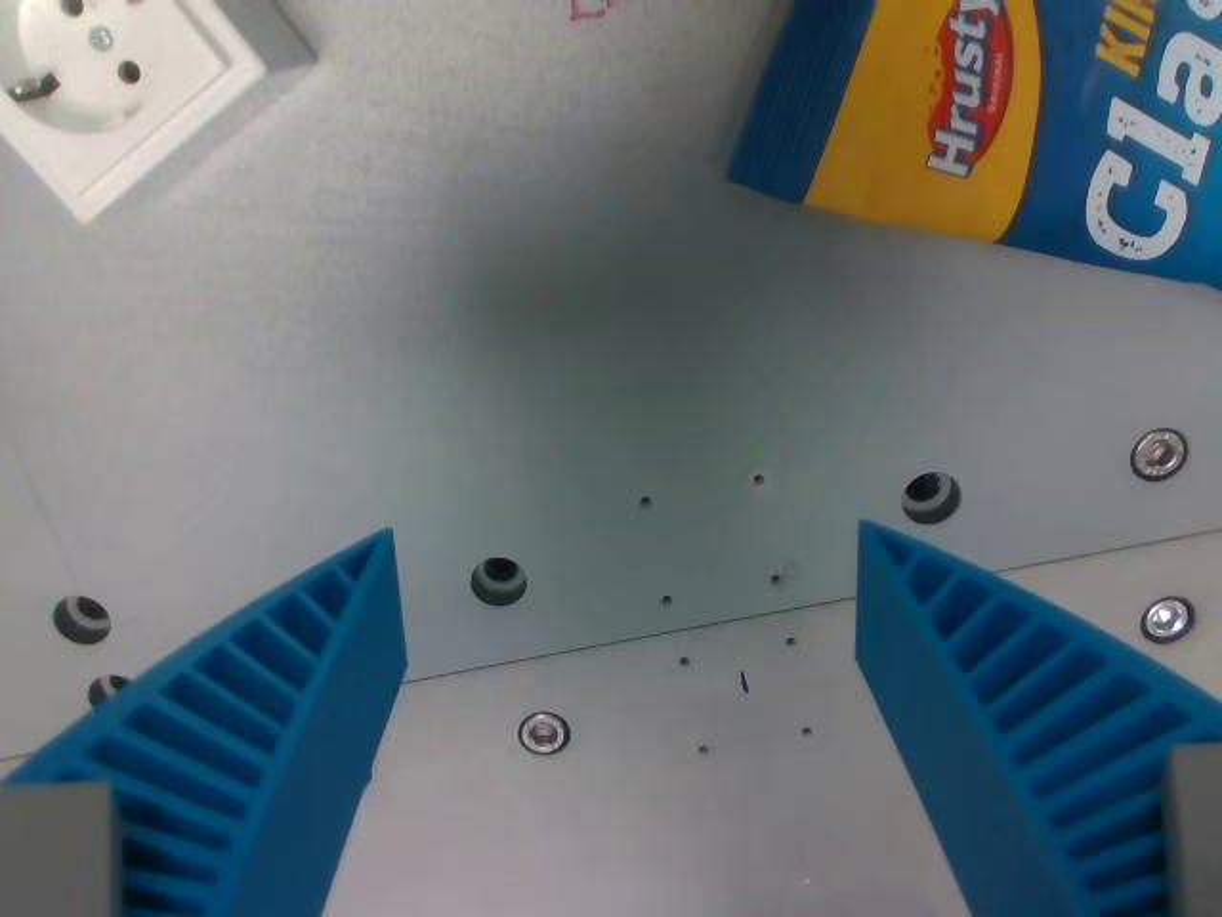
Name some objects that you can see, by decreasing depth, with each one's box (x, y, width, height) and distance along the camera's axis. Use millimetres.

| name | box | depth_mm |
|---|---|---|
| metal screw | [517, 713, 54, 44] | 391 |
| metal screw | [1140, 598, 55, 46] | 379 |
| metal screw | [1130, 428, 58, 53] | 356 |
| blue yellow snack package | [729, 0, 493, 285] | 287 |
| white power socket | [0, 0, 311, 222] | 279 |
| metal screw | [88, 25, 27, 27] | 273 |

